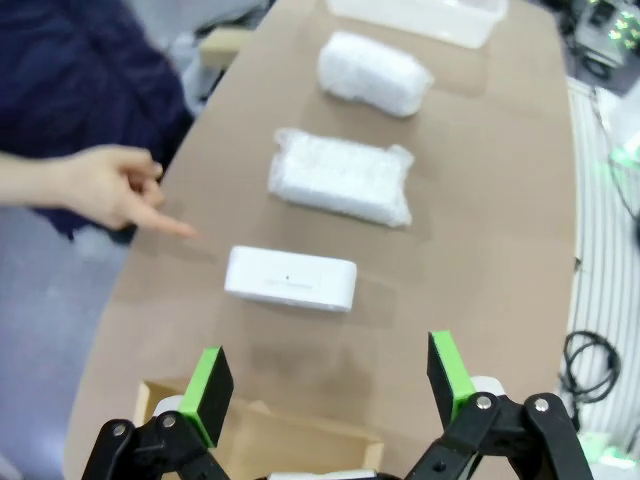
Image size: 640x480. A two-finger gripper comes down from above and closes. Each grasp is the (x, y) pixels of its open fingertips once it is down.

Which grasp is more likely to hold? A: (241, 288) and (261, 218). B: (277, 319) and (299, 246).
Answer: B

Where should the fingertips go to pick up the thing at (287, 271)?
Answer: [[293, 323], [296, 244]]

